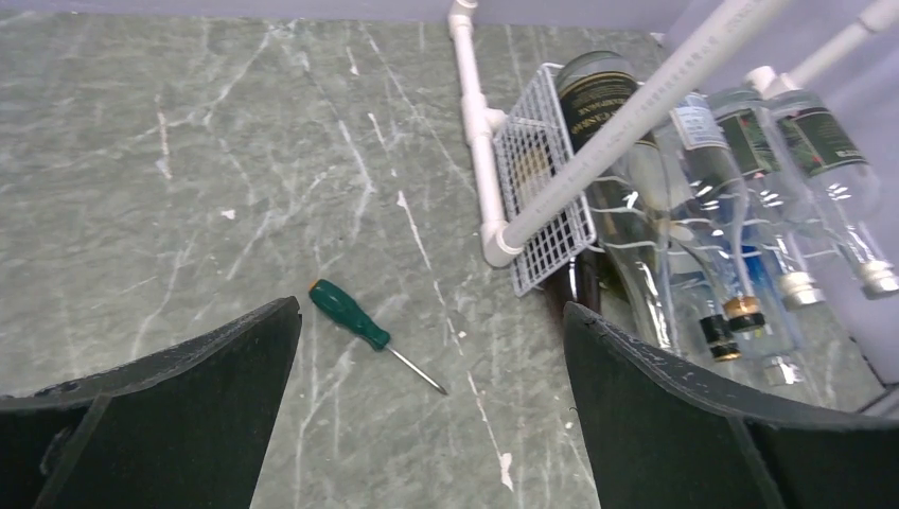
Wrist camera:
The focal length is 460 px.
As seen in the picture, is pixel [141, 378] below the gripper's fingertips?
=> yes
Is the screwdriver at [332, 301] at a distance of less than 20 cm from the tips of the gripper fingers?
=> no
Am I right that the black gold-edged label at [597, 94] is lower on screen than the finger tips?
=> no
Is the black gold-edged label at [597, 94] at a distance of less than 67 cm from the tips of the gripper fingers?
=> yes
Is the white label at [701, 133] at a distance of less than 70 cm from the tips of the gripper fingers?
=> yes
